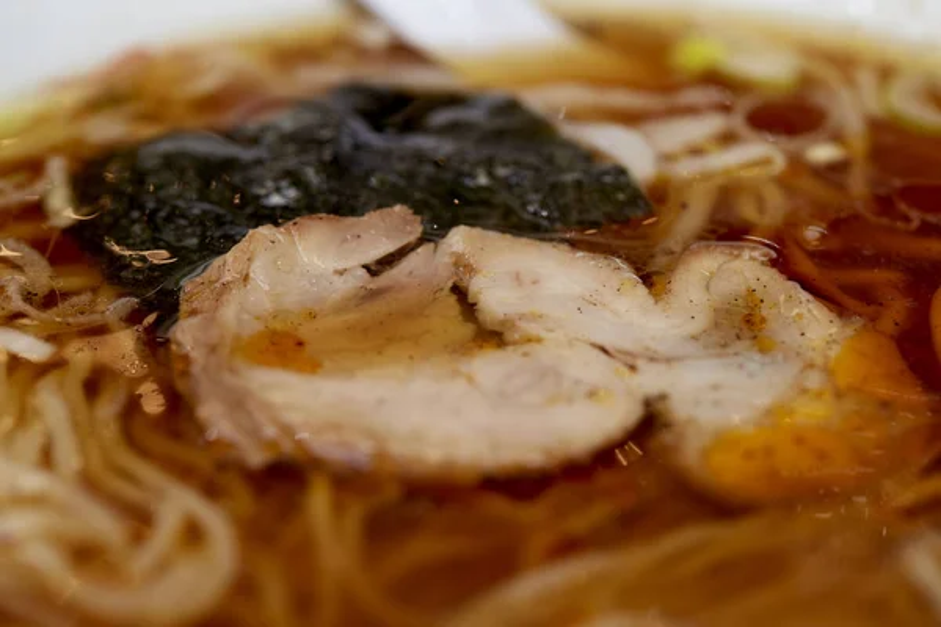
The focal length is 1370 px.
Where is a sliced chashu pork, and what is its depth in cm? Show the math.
Position in the image: (501, 353)
Edge pixels: (174, 334), (890, 340)
Size in pixels = sqrt((890 - 174)^2 + (340 - 334)^2) = 716 px
Real size ≈ 9.0 cm
Depth = focal length * real size / size in pixels = 1370 * 9.0 / 716 = 17.2 cm
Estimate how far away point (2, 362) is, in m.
0.17
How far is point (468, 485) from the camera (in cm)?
16.0
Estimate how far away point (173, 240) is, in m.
0.19
